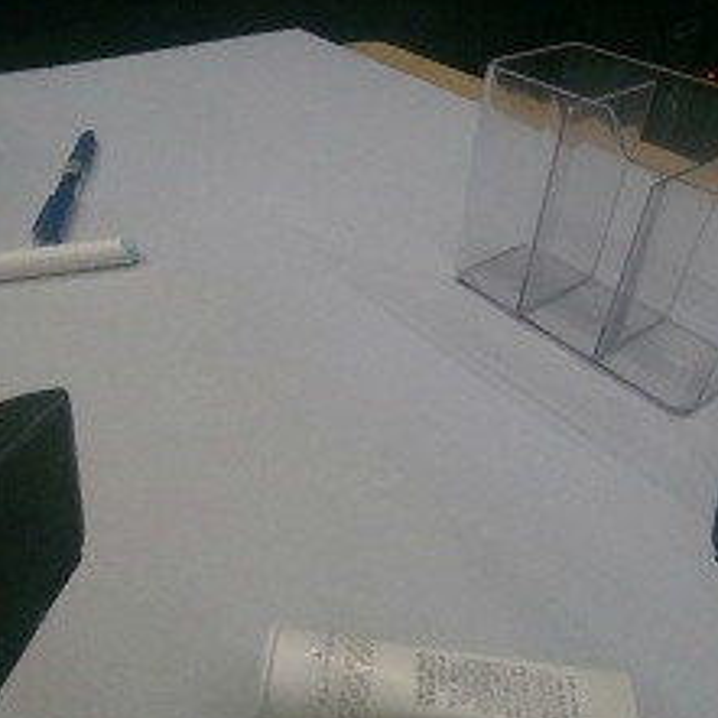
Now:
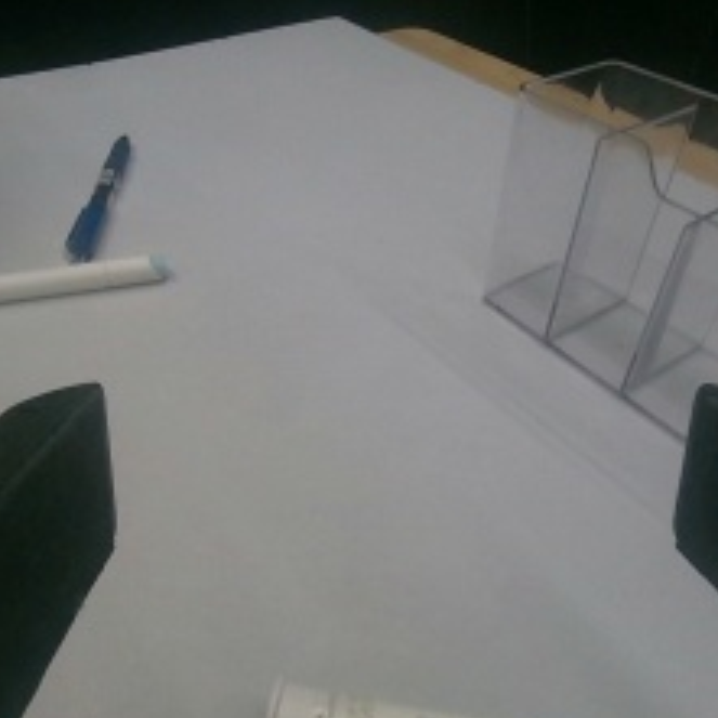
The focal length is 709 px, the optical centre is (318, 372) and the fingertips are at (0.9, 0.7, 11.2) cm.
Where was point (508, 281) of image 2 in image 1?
[479, 261]
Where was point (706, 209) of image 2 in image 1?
[673, 170]
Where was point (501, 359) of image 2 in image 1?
[475, 334]
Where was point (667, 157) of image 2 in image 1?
[632, 126]
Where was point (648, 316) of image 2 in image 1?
[614, 291]
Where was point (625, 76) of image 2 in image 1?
[586, 56]
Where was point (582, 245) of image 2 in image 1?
[548, 228]
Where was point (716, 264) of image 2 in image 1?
[679, 233]
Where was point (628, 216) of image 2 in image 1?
[591, 200]
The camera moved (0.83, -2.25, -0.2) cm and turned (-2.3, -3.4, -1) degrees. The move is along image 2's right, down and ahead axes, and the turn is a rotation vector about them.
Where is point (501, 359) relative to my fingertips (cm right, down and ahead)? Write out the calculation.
Match in image 1: (475, 334)
Lens distortion: small
Without the rotation = (475, 334) rotated by (2.3, 3.4, 1) degrees = (521, 308)
Shift in y = 308 - 359 = -51 px
Pixels from centre = 308 - 372 = -64 px
Depth = (focal length * move down - pixels from centre * move ahead) / shift = (709 * (-2.25) - (-64) * (-0.2)) / (-51) = (-1595.25 - 12.8) / (-51) = -1608.05 / (-51) = 31.5 cm
Right of the camera = (x - centre x) * depth / focal length = (501 - 318) * 31.5 / 709 = 8.1 cm
Down from the camera = (y - centre y) * depth / focal length = (359 - 372) * 31.5 / 709 = -0.6 cm
Offset = (right, down, depth) - fingertips = (8.1, -0.6, 31.5) - (0.9, 0.7, 11.2) = (7.2, -1.3, 20.3) cm
Between the fingers? no
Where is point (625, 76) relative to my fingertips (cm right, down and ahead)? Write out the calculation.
Match in image 1: (586, 56)
Lens distortion: small
Without the rotation = (586, 56) rotated by (2.3, 3.4, 1) degrees = (647, 18)
Shift in y = 18 - 76 = -58 px
Pixels from centre = 18 - 372 = -354 px
Depth = (focal length * move down - pixels from centre * move ahead) / shift = (709 * (-2.25) - (-354) * (-0.2)) / (-58) = (-1595.25 - 70.8) / (-58) = -1666.05 / (-58) = 28.7 cm
Right of the camera: about 12.6 cm
Down from the camera: about -12.2 cm
Offset = (right, down, depth) - fingertips = (12.6, -12.2, 28.7) - (0.9, 0.7, 11.2) = (11.7, -12.9, 17.5) cm
Between the fingers? no
